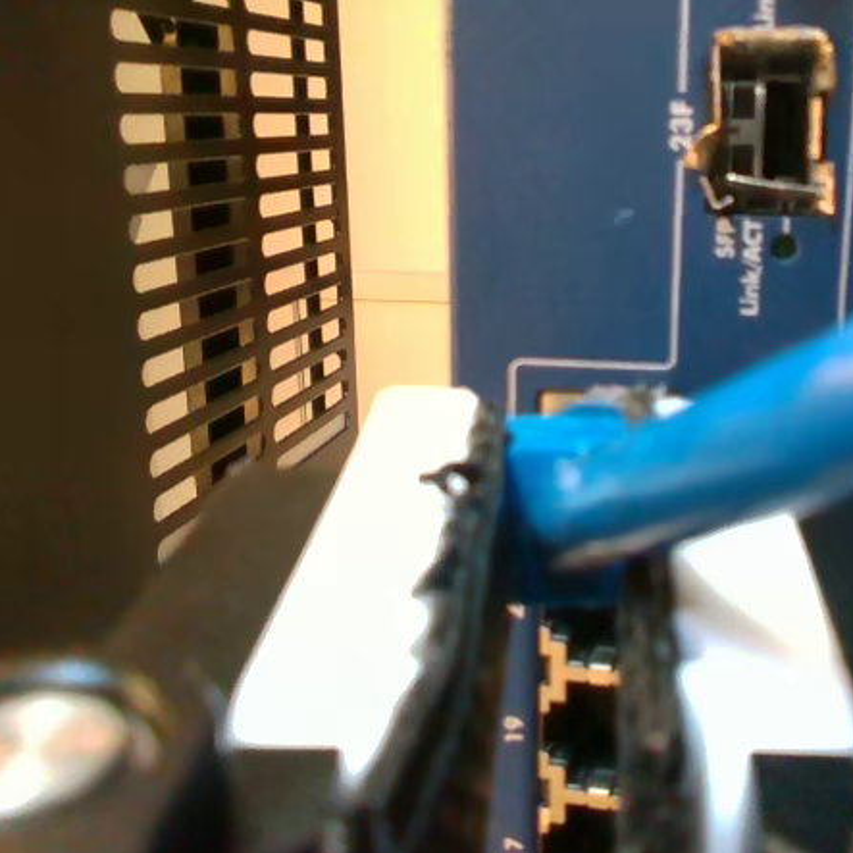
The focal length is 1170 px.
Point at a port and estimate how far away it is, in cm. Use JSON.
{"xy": [761, 153], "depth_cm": 10.6}
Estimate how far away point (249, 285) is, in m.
0.417
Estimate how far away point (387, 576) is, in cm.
8.0
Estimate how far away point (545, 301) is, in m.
0.112
